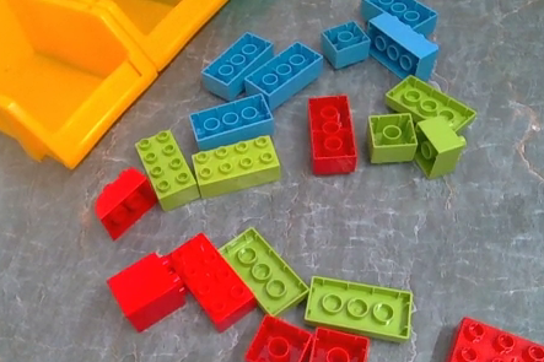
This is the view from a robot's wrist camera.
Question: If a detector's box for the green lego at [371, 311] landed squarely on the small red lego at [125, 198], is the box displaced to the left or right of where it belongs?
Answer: Left.

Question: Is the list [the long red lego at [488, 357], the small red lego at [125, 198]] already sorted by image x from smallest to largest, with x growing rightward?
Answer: No.

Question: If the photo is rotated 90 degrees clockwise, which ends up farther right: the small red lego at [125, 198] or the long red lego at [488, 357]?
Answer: The small red lego.

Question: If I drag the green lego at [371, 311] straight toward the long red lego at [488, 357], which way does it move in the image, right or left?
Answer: Right.

